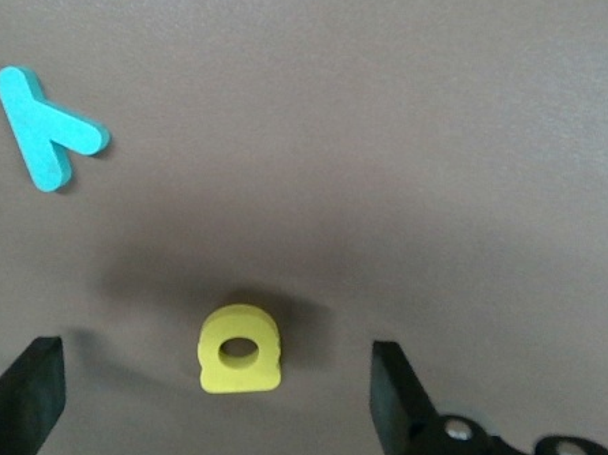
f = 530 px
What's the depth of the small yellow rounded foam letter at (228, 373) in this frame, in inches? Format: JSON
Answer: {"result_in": 6.2}
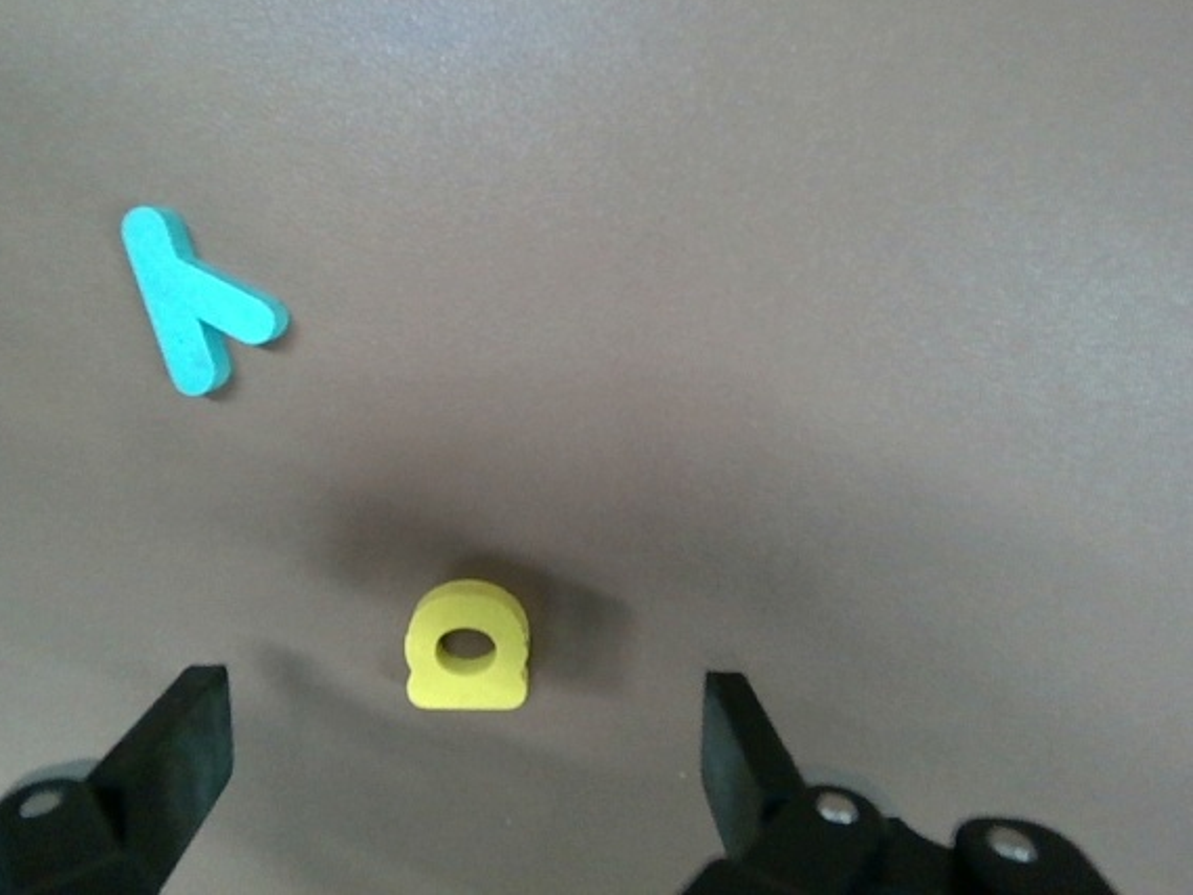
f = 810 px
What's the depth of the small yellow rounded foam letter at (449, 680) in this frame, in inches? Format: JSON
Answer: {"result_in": 6.4}
